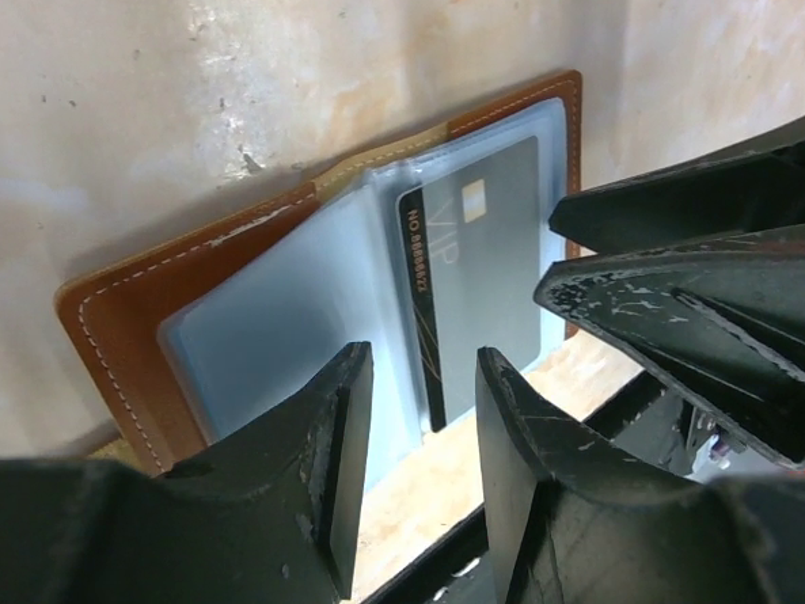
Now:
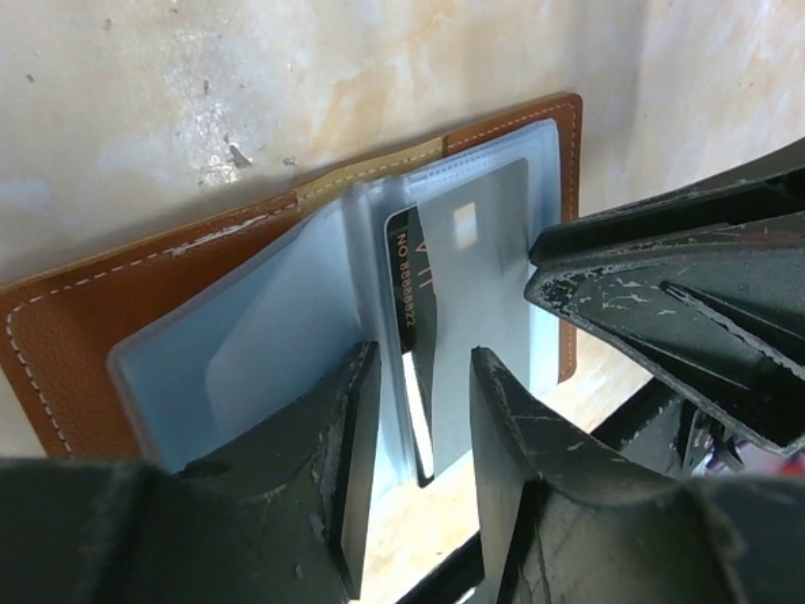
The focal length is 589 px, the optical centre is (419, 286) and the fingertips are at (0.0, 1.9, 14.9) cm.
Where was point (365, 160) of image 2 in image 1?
[372, 149]
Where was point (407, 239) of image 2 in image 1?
[419, 214]
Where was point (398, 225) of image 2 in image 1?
[410, 202]
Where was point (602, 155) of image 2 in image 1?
[596, 150]
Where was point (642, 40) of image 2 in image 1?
[634, 40]
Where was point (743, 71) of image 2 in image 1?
[739, 64]
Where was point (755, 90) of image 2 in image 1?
[753, 82]
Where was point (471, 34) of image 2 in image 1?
[463, 45]
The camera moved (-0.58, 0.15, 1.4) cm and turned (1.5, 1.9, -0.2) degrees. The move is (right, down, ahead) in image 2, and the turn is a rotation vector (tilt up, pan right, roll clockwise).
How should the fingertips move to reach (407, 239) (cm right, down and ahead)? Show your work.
Same point in image 1: (419, 214)
Lens distortion: small
With the camera's turn undone = (419, 214) rotated by (-1.5, -1.9, 0.2) degrees = (400, 230)
Disparity in y = 230 - 239 = -9 px, too small to triangulate
Depth ~ 14.1 cm
Right of the camera = (x - centre x) * depth / focal length = (407 - 419) * 14.1 / 589 = -0.3 cm
Down from the camera = (y - centre y) * depth / focal length = (239 - 286) * 14.1 / 589 = -1.1 cm
Offset = (right, down, depth) - fingertips = (-0.3, -1.1, 14.1) - (0.0, 1.9, 14.9) = (-0.3, -3.0, -0.8) cm
Between the fingers? no
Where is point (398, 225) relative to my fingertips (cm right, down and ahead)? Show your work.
Same point in image 1: (410, 202)
Lens distortion: small
With the camera's turn undone = (410, 202) rotated by (-1.5, -1.9, 0.2) degrees = (391, 218)
Disparity in x = 391 - 398 = -7 px, too small to triangulate
Depth ~ 13.8 cm
Right of the camera = (x - centre x) * depth / focal length = (398 - 419) * 13.8 / 589 = -0.5 cm
Down from the camera = (y - centre y) * depth / focal length = (225 - 286) * 13.8 / 589 = -1.4 cm
Offset = (right, down, depth) - fingertips = (-0.5, -1.4, 13.8) - (0.0, 1.9, 14.9) = (-0.5, -3.3, -1.1) cm
Between the fingers? no
